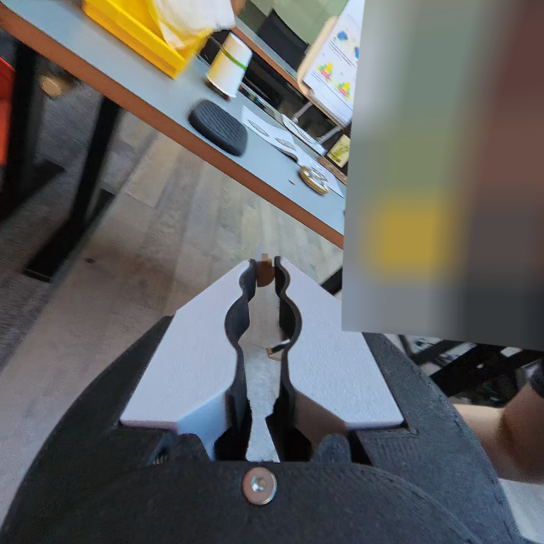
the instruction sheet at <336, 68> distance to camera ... 101.6 centimetres
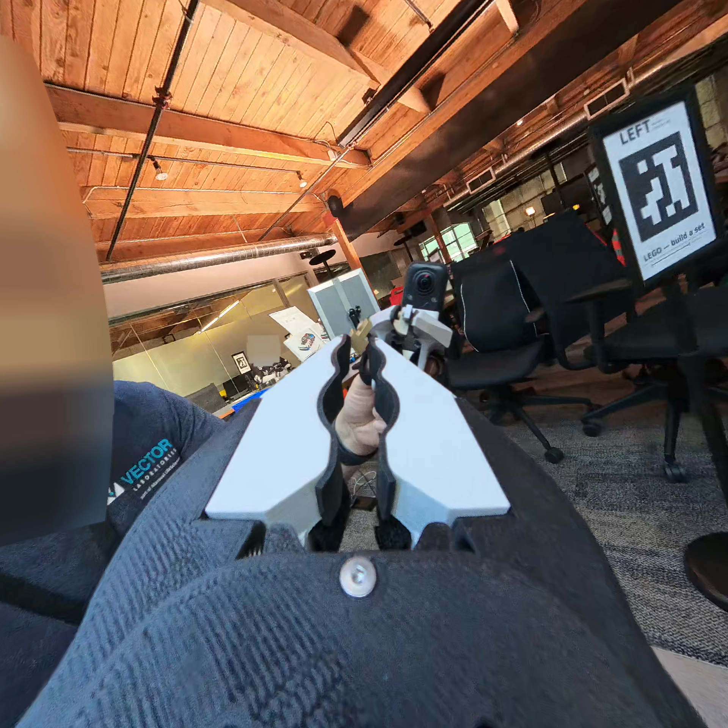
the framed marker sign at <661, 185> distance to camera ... 56.0 centimetres
